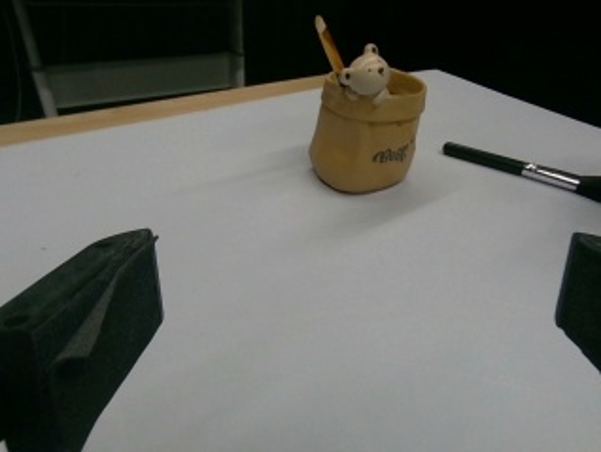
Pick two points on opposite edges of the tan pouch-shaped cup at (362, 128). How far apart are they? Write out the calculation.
Physical size ≈ 7.5 cm
Edge pixels: (318, 119), (414, 140)
Apparent size = √((414 − 318)² + (140 − 119)²) = 98 px
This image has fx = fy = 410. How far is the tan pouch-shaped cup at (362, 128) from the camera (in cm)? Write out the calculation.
Distance from the camera = focal length × physical size / apparent size = 410 × 7.5 / 98 = 31.4 cm
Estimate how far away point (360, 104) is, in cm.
28.2
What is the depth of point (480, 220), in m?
0.31
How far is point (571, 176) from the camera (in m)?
0.35
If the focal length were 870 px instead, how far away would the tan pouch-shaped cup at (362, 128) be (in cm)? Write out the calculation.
Distance from the camera = focal length × physical size / apparent size = 870 × 7.5 / 98 = 66.6 cm
